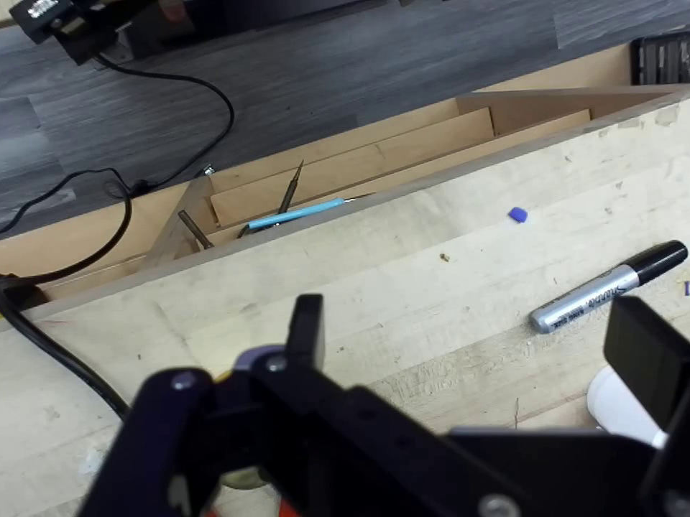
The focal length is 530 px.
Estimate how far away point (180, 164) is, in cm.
119.2
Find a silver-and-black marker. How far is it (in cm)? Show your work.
Location: (650, 263)
Edge pixels: (532, 325), (684, 246)
Apparent size = sqrt((684 - 532)^2 + (325 - 246)^2) = 171 px
Physical size ≈ 14.1 cm
Distance = focal length * physical size / apparent size = 530 * 14.1 / 171 = 43.7 cm
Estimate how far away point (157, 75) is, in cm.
111.7
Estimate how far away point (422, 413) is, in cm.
44.0
